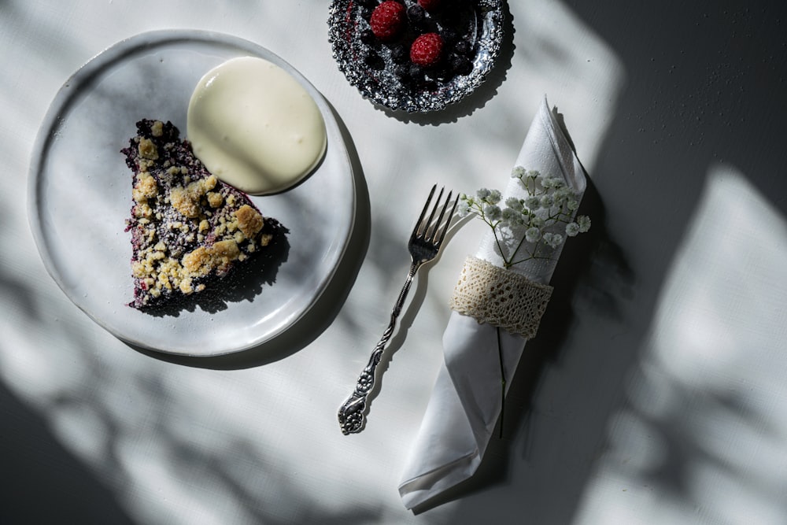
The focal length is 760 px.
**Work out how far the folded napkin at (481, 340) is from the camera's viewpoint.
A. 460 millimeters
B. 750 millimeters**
A

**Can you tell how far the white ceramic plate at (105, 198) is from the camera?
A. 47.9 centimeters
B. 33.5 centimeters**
A

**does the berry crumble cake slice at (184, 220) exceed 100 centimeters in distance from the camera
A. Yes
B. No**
B

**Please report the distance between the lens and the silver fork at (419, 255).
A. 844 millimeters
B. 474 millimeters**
B

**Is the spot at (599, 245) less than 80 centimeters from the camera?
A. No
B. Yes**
B

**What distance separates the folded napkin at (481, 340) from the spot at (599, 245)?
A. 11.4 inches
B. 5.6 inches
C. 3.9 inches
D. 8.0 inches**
C

